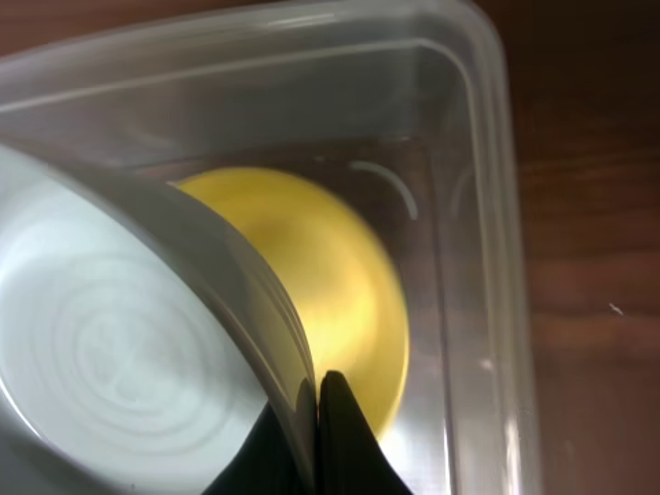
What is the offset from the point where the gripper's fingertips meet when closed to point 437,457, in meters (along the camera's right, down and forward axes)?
(0.052, 0.058, 0.104)

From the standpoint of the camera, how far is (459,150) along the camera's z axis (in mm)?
197

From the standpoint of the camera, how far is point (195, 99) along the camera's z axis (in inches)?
8.43

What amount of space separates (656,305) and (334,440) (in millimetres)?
174

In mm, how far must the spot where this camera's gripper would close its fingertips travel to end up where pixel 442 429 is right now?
126

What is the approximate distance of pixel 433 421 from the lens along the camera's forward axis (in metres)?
0.199

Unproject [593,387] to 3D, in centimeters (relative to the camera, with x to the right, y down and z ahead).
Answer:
(10.9, 5.8, 18.9)

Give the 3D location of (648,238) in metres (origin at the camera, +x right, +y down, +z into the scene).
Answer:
(0.128, -0.004, 0.184)

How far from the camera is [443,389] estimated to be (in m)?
0.198

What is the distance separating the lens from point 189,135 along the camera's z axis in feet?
0.707

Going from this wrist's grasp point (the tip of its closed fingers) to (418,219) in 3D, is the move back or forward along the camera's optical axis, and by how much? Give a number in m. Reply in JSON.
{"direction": "forward", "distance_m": 0.105}

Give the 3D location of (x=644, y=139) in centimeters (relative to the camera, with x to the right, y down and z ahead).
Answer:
(12.6, -4.4, 18.4)

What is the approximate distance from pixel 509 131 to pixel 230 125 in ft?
0.413

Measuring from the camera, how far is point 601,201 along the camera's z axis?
187mm

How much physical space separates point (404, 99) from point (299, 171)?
5.7 centimetres

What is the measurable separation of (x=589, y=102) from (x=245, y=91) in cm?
14.9

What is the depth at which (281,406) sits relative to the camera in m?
0.078

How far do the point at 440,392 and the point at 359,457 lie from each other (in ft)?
0.479

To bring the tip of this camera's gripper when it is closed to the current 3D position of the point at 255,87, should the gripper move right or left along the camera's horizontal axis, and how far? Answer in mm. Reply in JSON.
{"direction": "left", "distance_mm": 31}

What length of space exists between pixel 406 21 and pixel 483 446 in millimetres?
188

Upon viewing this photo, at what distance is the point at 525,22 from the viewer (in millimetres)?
191

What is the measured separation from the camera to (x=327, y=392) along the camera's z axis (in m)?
0.085
